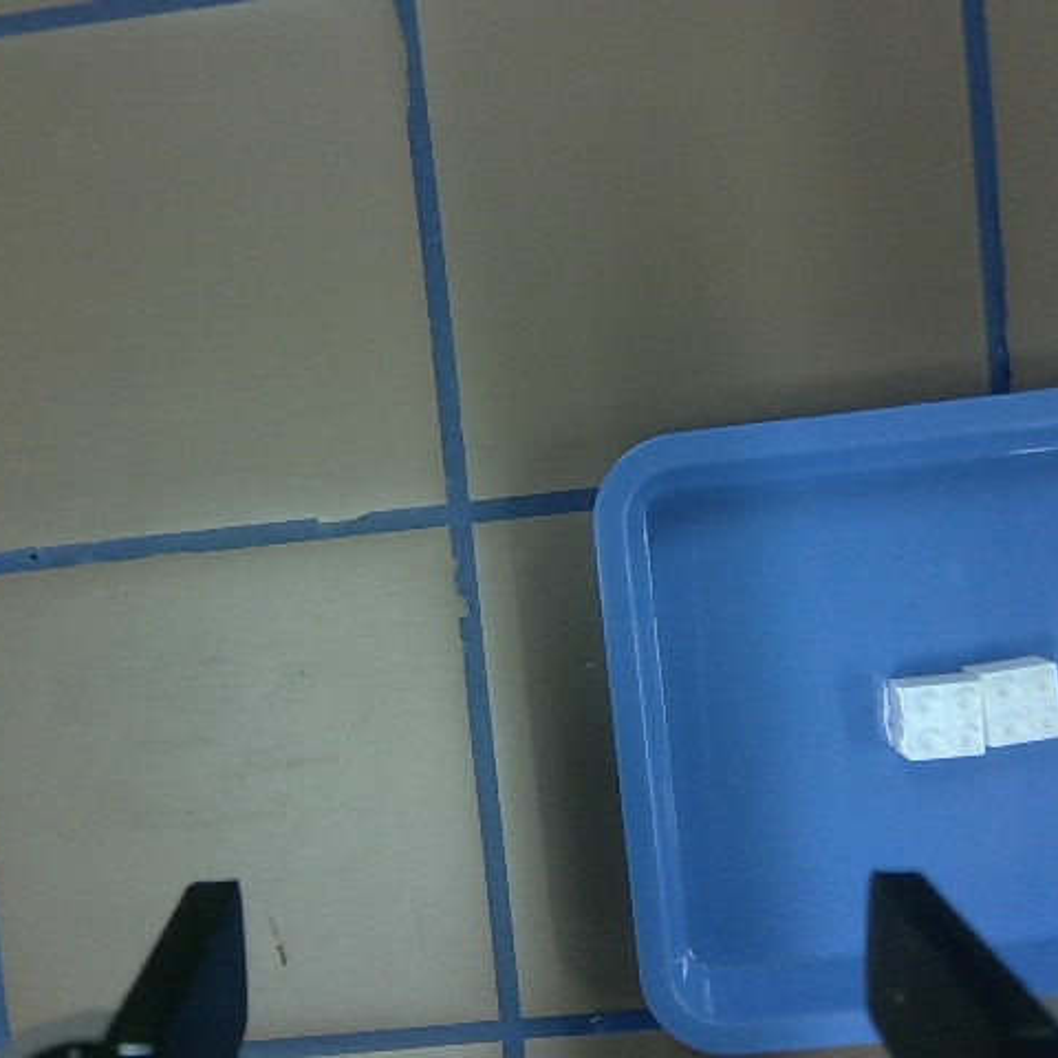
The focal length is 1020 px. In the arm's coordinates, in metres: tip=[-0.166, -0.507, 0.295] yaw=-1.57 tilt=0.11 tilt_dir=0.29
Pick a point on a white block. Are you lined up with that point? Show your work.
White block: at (1023, 710)
Going straight down, the gripper lands at: (524, 657)
Gap right in the picture ≈ 0.211 m
Gap up in the picture ≈ -0.023 m
Picture right, in the arm's axes = (cos(yaw), sin(yaw)) = (cos(-1.57), sin(-1.57)) = (0.001, -1.000)
Picture up, in the arm's axes = (-sin(yaw), cos(yaw)) = (1.000, 0.001)
Move = gap right × picture right + gap up × picture up = 0.211 × (0.001, -1.000) + (-0.023) × (1.000, 0.001) = (-0.023, -0.211) m
Goal = tip + move = (-0.166, -0.507) + (-0.023, -0.211) = (-0.189, -0.718) m
Distance to move = √((-0.023)² + (-0.211)²) = 0.212 m
Lined up (within 0.02 m)? 0.212 ≥ 0.02, so no
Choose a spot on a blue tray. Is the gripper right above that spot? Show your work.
Blue tray: at (794, 563)
Going straight down, the gripper lands at: (524, 657)
Gap right in the picture ≈ 0.120 m
Gap up in the picture ≈ 0.040 m
Picture right, in the arm's axes = (cos(yaw), sin(yaw)) = (cos(-1.57), sin(-1.57)) = (0.001, -1.000)
Picture up, in the arm's axes = (-sin(yaw), cos(yaw)) = (1.000, 0.001)
Move = gap right × picture right + gap up × picture up = 0.120 × (0.001, -1.000) + 0.040 × (1.000, 0.001) = (0.040, -0.120) m
Goal = tip + move = (-0.166, -0.507) + (0.040, -0.120) = (-0.126, -0.627) m
Distance to move = √(0.040² + (-0.120)²) = 0.126 m
Lined up (within 0.02 m)? 0.126 ≥ 0.02, so no
